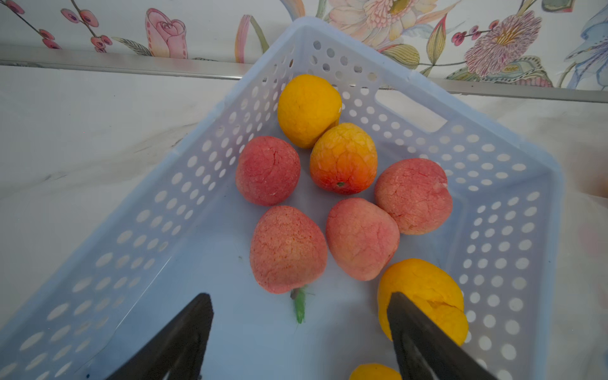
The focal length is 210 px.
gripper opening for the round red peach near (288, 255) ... 55 millimetres.
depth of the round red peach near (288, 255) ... 143 millimetres.
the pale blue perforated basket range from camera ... 176 millimetres.
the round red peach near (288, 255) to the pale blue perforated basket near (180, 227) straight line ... 98 millimetres.
